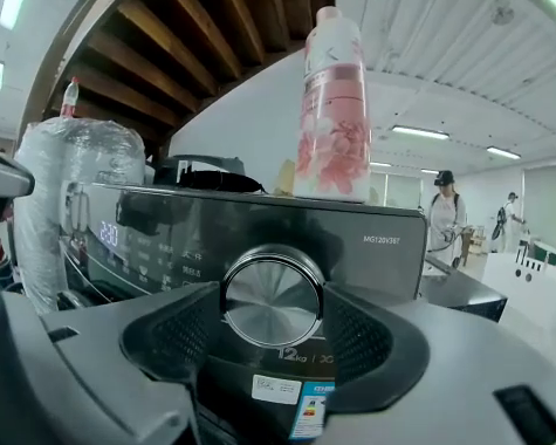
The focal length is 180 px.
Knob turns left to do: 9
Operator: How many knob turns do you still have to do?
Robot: 9 knob turns
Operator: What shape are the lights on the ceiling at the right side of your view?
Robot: Long, thin rectangles
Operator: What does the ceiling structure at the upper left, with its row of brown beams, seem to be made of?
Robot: It seems to be made of wood.
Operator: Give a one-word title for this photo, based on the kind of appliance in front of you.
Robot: Washer
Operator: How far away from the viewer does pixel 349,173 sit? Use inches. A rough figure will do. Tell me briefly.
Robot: About 4 inches from the camera.
